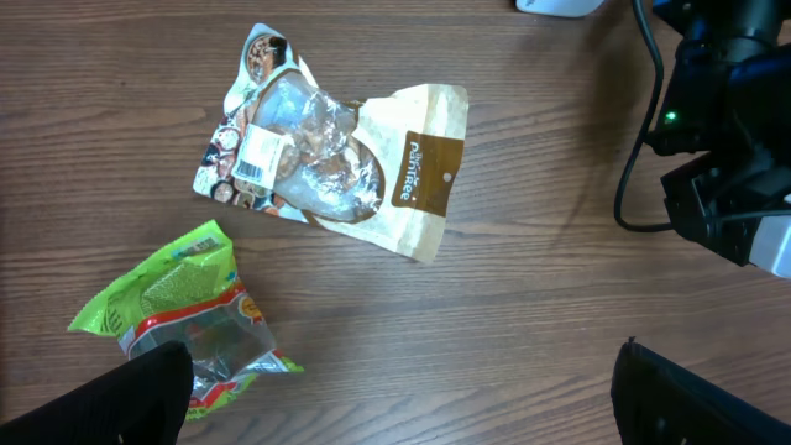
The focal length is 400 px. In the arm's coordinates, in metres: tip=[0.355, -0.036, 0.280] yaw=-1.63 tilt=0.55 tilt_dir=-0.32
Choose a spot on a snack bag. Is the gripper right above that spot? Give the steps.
Snack bag: at (344, 167)
Going straight down, the gripper lands at: (348, 280)
Error right in the picture ≈ -0.007 m
Error up in the picture ≈ 0.102 m
Picture right, in the arm's axes = (cos(yaw), sin(yaw)) = (cos(-1.63), sin(-1.63)) = (-0.059, -0.998)
Picture up, in the arm's axes = (-sin(yaw), cos(yaw)) = (0.998, -0.059)
Move = error right * picture right + error up * picture up = -0.007 * (-0.059, -0.998) + 0.102 * (0.998, -0.059) = (0.102, 0.001) m
New position = tip + move = (0.355, -0.036) + (0.102, 0.001) = (0.457, -0.035) m
Distance to move = sqrt(0.102^2 + 0.001^2) = 0.102 m
Lined up (within 0.02 m)? 0.102 >= 0.02, so no
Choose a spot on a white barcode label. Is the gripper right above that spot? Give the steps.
White barcode label: at (256, 160)
Going straight down, the gripper lands at: (348, 280)
Error right in the picture ≈ -0.081 m
Error up in the picture ≈ 0.104 m
Picture right, in the arm's axes = (cos(yaw), sin(yaw)) = (cos(-1.63), sin(-1.63)) = (-0.059, -0.998)
Picture up, in the arm's axes = (-sin(yaw), cos(yaw)) = (0.998, -0.059)
Move = error right * picture right + error up * picture up = -0.081 * (-0.059, -0.998) + 0.104 * (0.998, -0.059) = (0.109, 0.075) m
New position = tip + move = (0.355, -0.036) + (0.109, 0.075) = (0.464, 0.039) m
Distance to move = sqrt(0.109^2 + 0.075^2) = 0.132 m
Lined up (within 0.02 m)? 0.132 >= 0.02, so no
